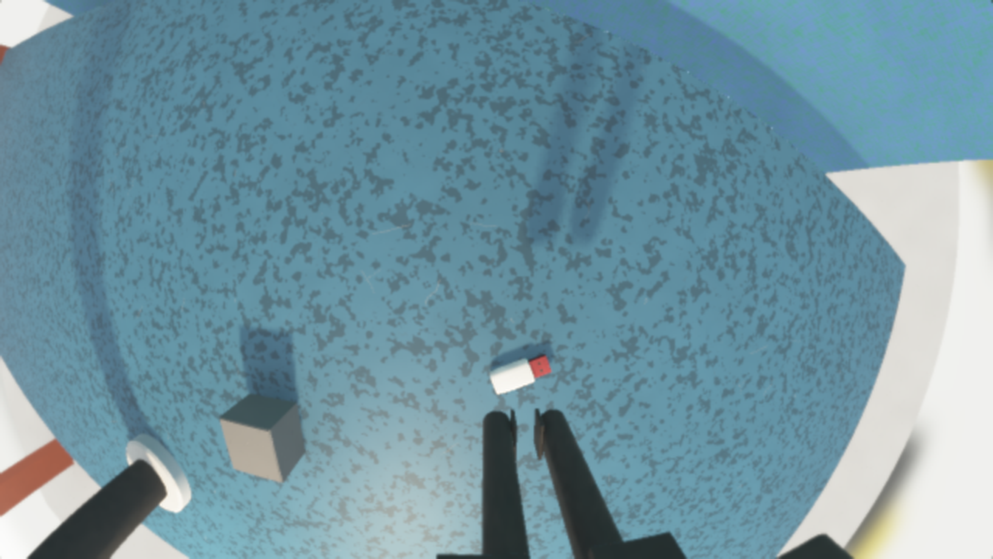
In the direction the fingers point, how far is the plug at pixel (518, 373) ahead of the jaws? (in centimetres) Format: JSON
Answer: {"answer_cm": 5.7}
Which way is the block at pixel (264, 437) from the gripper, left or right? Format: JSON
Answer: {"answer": "left"}
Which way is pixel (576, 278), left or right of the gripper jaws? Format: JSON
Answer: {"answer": "right"}
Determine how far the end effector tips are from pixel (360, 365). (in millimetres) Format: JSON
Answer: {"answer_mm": 119}
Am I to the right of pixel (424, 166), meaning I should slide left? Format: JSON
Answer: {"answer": true}
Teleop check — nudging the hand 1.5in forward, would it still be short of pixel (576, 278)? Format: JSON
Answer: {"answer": true}
